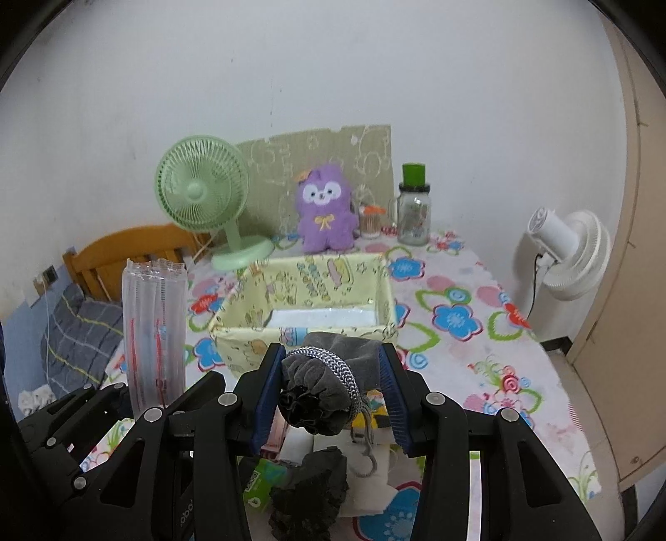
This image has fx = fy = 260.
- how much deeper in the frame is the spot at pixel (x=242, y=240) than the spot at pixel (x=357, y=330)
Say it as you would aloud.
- Forty-four centimetres.
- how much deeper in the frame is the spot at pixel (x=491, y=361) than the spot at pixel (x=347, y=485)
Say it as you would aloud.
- Twelve centimetres.
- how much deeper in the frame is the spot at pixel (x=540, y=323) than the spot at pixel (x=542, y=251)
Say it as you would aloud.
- Thirty-five centimetres.
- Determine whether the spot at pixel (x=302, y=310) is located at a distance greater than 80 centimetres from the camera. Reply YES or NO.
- NO.
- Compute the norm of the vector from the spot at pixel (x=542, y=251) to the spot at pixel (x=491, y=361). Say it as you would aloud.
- Fifty-three centimetres.
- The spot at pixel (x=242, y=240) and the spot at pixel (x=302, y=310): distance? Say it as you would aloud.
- Thirty-seven centimetres.
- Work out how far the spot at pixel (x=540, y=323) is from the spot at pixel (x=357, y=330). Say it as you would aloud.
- One hundred nineteen centimetres.
